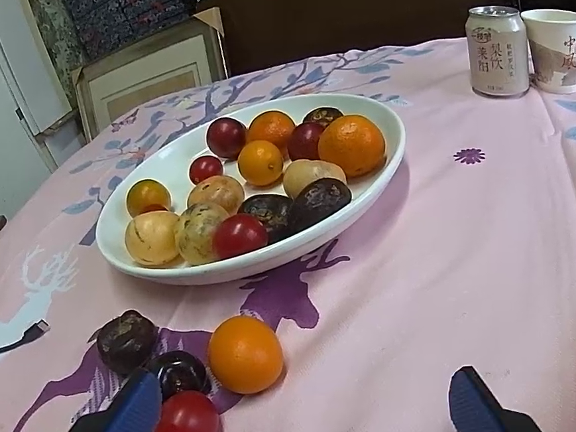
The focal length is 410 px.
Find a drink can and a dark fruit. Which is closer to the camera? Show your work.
Drink can: pixel (496, 41), depth ≈ 32.2 cm
Dark fruit: pixel (323, 197), depth ≈ 22.4 cm
Comparison: 22.4 < 32.2
Closer: dark fruit
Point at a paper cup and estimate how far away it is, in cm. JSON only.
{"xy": [555, 32], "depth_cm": 29.9}
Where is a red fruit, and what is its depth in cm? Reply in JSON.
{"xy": [187, 425], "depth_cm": 16.6}
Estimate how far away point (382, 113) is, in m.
0.314
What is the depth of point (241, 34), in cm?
107.6
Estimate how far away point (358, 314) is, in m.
0.215
